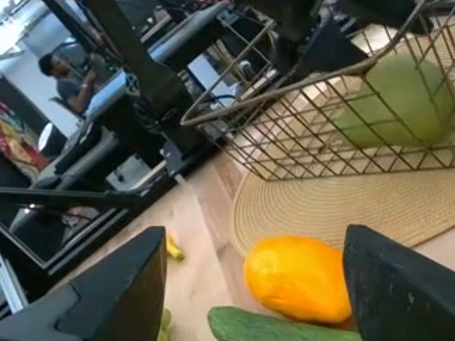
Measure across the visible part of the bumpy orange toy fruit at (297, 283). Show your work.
True size ≈ 5.8 cm
Opposite edges: (297, 236), (297, 319)
Size in the image = 319 - 236 = 83 px
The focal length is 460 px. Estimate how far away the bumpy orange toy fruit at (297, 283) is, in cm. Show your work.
Depth = focal length × true size / size in the image = 460 × 5.8 / 83 = 32.1 cm
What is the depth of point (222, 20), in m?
1.267
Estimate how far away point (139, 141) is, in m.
1.201
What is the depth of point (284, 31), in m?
0.394
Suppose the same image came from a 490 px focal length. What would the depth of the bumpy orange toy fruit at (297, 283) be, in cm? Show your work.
Depth = focal length × true size / size in the image = 490 × 5.8 / 83 = 34.2 cm
